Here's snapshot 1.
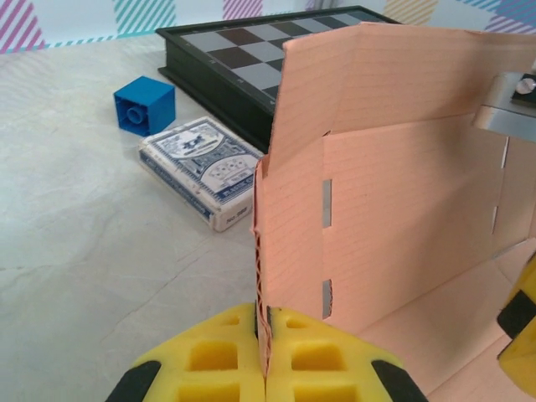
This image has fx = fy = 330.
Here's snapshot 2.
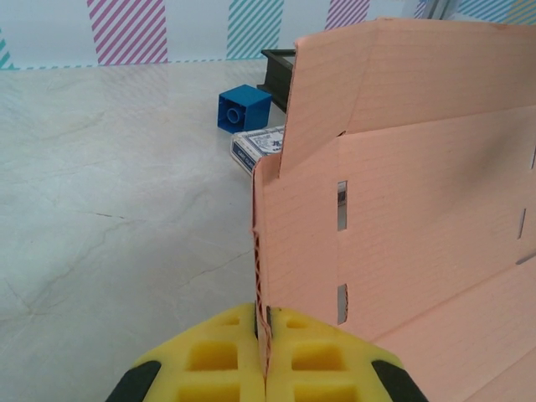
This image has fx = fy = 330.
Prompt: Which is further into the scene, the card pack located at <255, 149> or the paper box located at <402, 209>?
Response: the card pack

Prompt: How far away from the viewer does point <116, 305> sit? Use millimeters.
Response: roughly 160mm

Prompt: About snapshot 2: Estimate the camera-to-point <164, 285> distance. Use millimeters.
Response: roughly 172mm

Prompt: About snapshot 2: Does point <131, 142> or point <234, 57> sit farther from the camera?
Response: point <234, 57>

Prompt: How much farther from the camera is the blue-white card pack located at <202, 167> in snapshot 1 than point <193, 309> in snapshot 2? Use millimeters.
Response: 62mm

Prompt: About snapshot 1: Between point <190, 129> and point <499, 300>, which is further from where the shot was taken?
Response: point <190, 129>

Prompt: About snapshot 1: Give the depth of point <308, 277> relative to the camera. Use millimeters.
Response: roughly 120mm

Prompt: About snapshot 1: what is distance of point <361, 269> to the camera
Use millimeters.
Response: roughly 146mm

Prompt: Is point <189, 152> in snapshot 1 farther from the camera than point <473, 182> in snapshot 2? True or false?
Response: true

